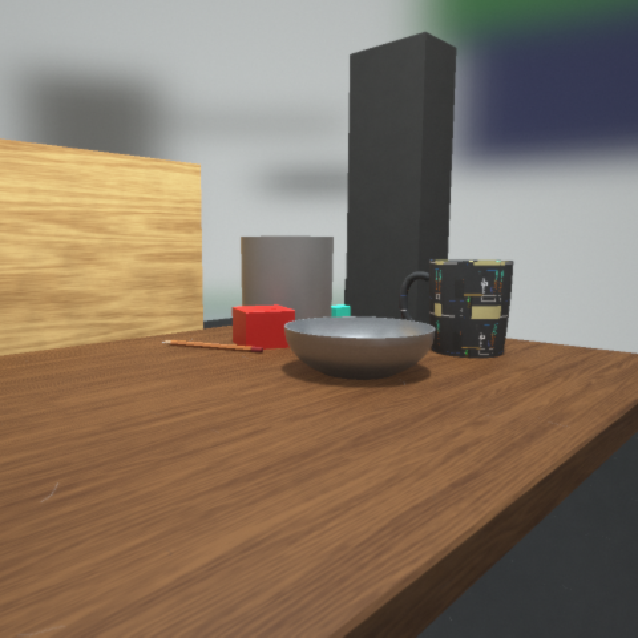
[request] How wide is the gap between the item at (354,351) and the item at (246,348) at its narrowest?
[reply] 2.8 inches
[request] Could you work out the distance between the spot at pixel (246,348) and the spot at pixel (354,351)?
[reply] 8.1 inches
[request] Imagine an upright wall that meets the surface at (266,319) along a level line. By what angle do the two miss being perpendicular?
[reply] 89 deg
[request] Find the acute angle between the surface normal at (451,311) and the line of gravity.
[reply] 87 deg
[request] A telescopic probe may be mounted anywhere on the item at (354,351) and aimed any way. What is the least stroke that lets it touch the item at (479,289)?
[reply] 2.5 inches
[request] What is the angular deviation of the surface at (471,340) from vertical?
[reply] 5 deg
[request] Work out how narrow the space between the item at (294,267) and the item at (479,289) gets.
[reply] 5.0 inches
